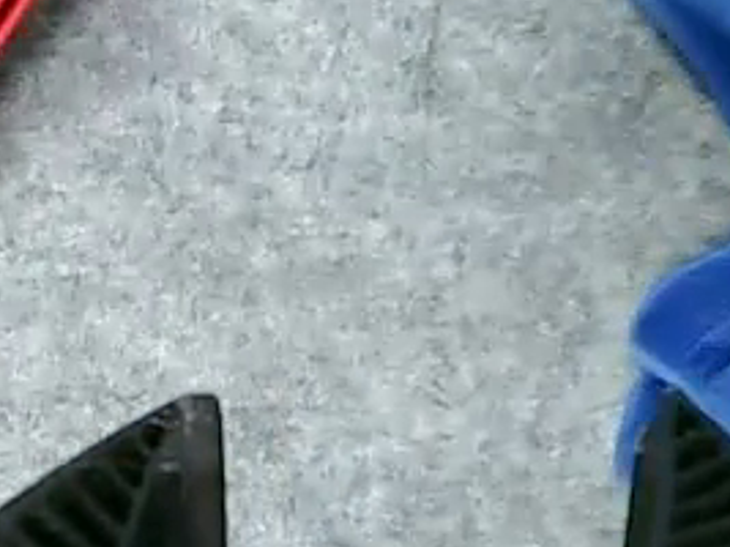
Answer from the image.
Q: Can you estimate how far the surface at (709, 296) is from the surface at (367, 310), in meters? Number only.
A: 0.058
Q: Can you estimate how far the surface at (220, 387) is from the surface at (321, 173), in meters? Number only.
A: 0.044
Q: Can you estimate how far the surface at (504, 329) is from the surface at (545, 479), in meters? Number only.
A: 0.030
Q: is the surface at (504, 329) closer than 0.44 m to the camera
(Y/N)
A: Y
